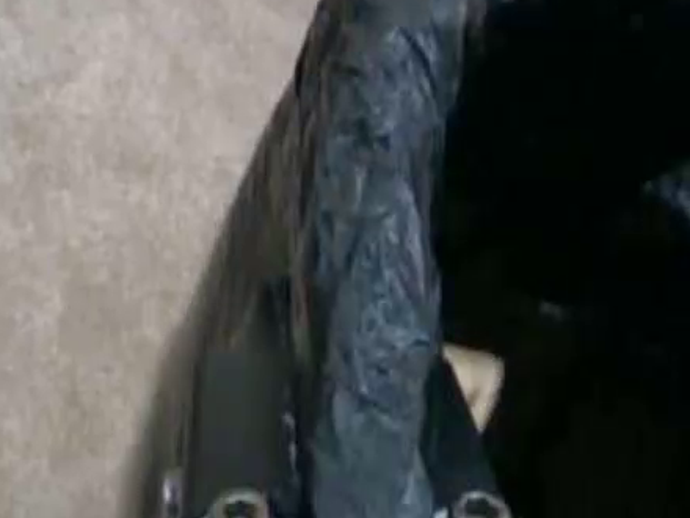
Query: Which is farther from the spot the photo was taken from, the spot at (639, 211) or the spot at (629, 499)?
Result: The spot at (629, 499)
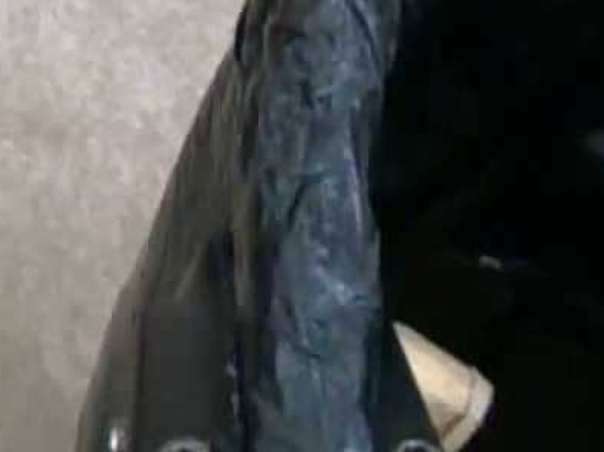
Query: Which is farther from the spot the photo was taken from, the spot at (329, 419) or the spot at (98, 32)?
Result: The spot at (98, 32)
